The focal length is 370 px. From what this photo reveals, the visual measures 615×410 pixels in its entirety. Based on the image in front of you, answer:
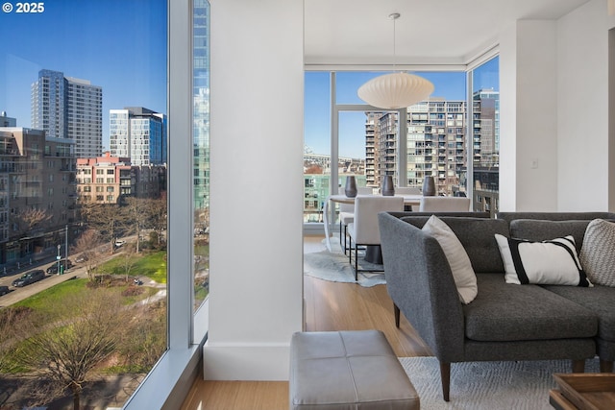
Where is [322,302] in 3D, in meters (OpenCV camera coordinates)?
(0.13, 0.83, 3.14)

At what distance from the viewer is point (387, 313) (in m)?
2.91

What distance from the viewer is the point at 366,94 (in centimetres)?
493

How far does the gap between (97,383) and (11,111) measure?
2.86 feet

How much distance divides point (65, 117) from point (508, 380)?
88.0 inches

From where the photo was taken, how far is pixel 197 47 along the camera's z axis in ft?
6.64

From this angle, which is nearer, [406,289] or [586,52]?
[406,289]

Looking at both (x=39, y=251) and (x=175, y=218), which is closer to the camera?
(x=39, y=251)

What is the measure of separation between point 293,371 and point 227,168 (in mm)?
1071

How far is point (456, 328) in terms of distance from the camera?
173 cm

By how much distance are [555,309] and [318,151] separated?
197 inches

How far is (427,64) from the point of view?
6105 mm

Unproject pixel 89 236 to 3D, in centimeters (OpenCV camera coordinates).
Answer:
(-64, 9, 109)

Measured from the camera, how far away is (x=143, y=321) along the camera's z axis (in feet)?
5.26

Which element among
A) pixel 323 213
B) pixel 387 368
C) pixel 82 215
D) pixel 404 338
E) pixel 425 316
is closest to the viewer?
pixel 82 215

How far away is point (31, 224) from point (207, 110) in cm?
144

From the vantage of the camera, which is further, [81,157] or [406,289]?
[406,289]

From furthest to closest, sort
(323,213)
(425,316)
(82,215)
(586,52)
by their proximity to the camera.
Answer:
1. (323,213)
2. (586,52)
3. (425,316)
4. (82,215)

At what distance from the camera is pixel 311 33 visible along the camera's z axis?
4.98 meters

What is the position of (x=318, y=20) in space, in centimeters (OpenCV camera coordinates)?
(14, -226, 455)

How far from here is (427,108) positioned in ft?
21.1

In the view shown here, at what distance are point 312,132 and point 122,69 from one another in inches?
208

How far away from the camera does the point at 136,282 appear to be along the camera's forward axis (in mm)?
1519
